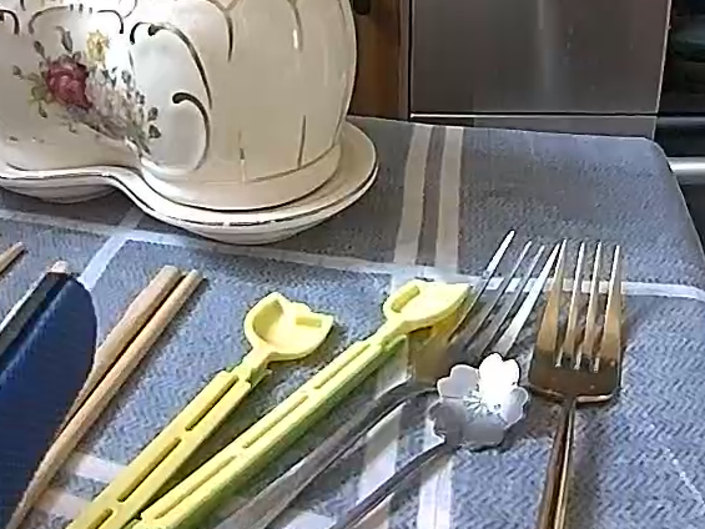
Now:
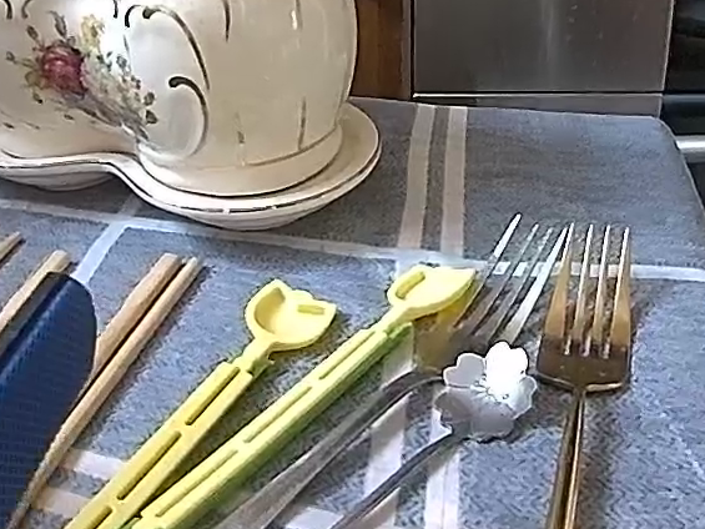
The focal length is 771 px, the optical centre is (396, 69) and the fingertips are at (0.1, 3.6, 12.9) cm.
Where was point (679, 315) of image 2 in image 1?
[669, 330]
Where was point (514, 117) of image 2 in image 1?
[510, 138]
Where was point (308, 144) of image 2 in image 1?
[308, 161]
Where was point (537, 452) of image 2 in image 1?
[528, 462]
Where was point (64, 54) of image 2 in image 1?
[69, 69]
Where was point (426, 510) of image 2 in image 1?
[418, 516]
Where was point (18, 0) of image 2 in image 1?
[25, 15]
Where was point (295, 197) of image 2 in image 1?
[293, 212]
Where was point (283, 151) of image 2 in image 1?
[283, 168]
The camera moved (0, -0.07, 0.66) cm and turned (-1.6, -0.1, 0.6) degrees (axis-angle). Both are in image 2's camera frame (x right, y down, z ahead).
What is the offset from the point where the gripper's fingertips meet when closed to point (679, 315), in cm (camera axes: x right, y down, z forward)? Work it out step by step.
In image 1: (669, 330)
Lens distortion: too large to triangulate
Depth by eye ≈ 22.2 cm
Right of the camera ≈ 8.9 cm
Down from the camera ≈ 7.7 cm
From the fingertips = (right, down, depth) - fingertips = (8.9, 7.7, 22.2) - (0.1, 3.6, 12.9) = (8.8, 4.1, 9.3) cm
Between the fingers? no
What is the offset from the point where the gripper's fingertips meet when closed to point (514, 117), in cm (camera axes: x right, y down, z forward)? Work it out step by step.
In image 1: (510, 138)
Lens distortion: small
Without the rotation = (510, 138) rotated by (1.6, 0.1, -0.6) degrees = (512, 115)
Disparity in x = 512 - 514 = -2 px, too small to triangulate
Depth by eye ≈ 35.3 cm
Right of the camera = (x - centre x) · depth / focal length = (514 - 396) · 35.3 / 771 = 5.4 cm
Down from the camera = (y - centre y) · depth / focal length = (117 - 69) · 35.3 / 771 = 2.2 cm
From the fingertips = (right, down, depth) - fingertips = (5.4, 2.2, 35.3) - (0.1, 3.6, 12.9) = (5.3, -1.4, 22.4) cm
Between the fingers? no
